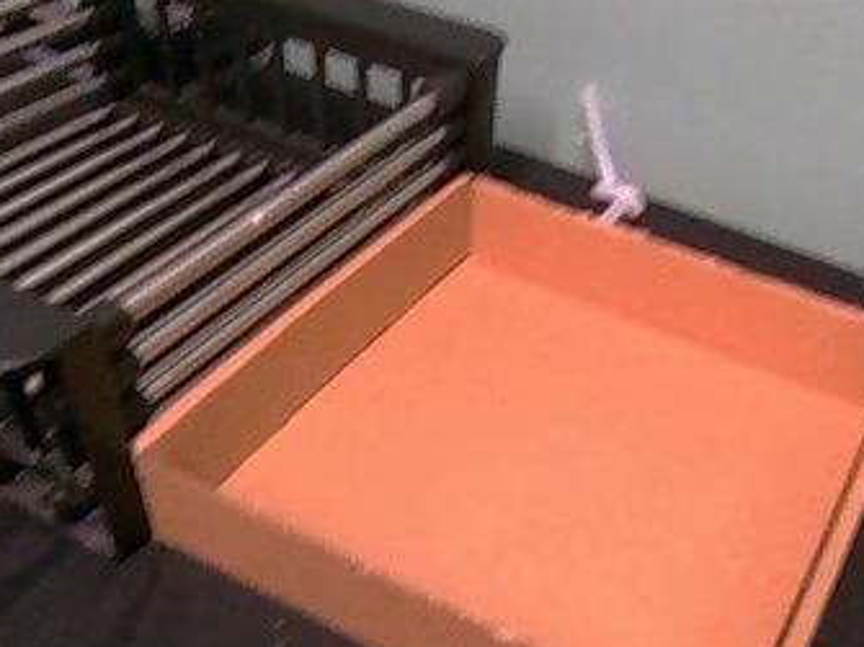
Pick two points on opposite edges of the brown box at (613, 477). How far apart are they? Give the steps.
Actual size ≈ 19.9 cm
Edges: (287, 314), (832, 586)
Size in the image = √((832 - 287)² + (586 - 314)²) = 609 px
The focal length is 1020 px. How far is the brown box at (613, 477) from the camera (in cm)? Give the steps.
Distance from the camera = focal length × actual size / size in the image = 1020 × 19.9 / 609 = 33.3 cm
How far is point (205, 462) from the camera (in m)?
0.327
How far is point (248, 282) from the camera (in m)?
0.326
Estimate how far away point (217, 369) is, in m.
0.324
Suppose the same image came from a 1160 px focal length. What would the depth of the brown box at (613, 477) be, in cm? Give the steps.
Distance from the camera = focal length × actual size / size in the image = 1160 × 19.9 / 609 = 37.9 cm
